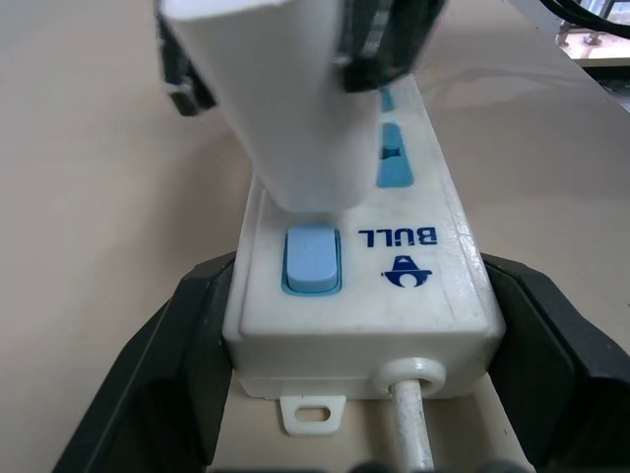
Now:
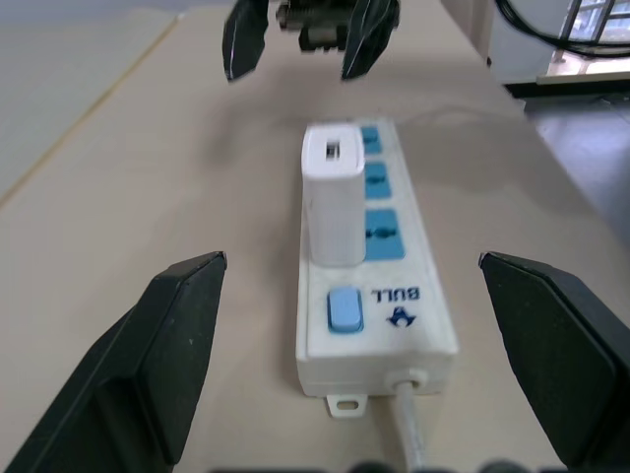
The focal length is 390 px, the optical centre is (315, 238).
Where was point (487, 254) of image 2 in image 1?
on the gripper
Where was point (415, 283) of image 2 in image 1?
[430, 221]
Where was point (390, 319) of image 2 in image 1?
[387, 275]
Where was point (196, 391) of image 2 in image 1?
on the gripper
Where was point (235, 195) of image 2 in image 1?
[185, 124]
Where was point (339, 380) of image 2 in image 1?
[299, 374]
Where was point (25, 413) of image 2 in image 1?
out of view
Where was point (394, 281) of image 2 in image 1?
[396, 216]
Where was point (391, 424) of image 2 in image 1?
[382, 446]
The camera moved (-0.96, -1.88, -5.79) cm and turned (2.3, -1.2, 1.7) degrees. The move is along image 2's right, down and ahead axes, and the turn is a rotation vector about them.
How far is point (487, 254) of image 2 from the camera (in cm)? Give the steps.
Match in image 1: it moves with the camera, so can't triangulate
Depth ≈ 9.7 cm
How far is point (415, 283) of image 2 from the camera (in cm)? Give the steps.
Match in image 1: (430, 221)
Lens distortion: small
With the camera's turn undone = (430, 221) rotated by (-2.3, 1.2, -1.7) degrees = (438, 233)
Parallax in y = 233 − 283 = -50 px
Pixels from centre = 233 − 238 = -5 px
Depth = (focal length × move down − pixels from centre × move ahead) / parallax = (390 × (-1.88) − (-5) × (-5.79)) / (-50) = (-733.2 − 28.95) / (-50) = -762.15 / (-50) = 15.2 cm
